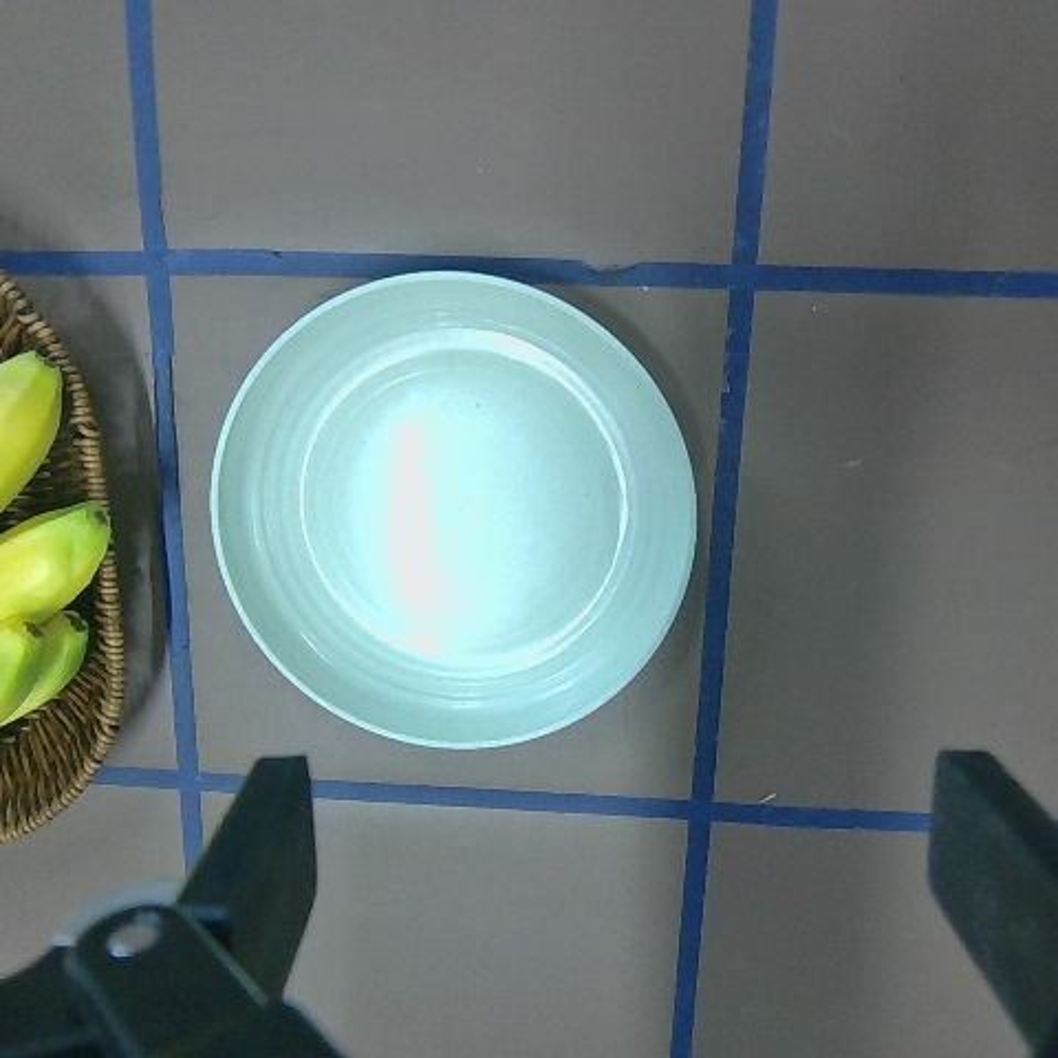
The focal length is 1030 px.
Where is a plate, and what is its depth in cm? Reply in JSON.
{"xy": [452, 490], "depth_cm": 43.1}
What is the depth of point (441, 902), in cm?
49.2
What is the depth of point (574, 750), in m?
0.466
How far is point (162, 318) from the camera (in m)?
0.428
